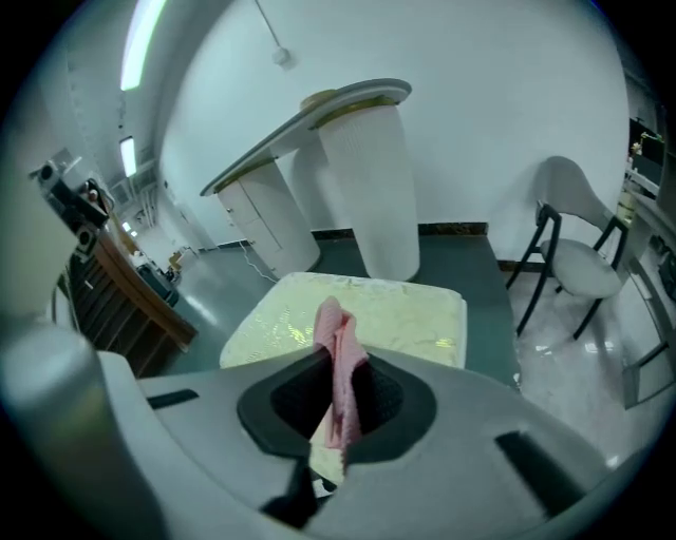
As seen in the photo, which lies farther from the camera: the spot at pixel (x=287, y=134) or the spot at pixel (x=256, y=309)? the spot at pixel (x=287, y=134)
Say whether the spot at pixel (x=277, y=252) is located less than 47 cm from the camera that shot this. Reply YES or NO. NO
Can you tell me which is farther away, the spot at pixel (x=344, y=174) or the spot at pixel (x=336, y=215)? the spot at pixel (x=336, y=215)
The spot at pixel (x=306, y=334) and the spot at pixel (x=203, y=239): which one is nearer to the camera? the spot at pixel (x=306, y=334)
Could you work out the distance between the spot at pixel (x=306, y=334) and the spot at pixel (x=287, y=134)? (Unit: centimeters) ~58.6 cm
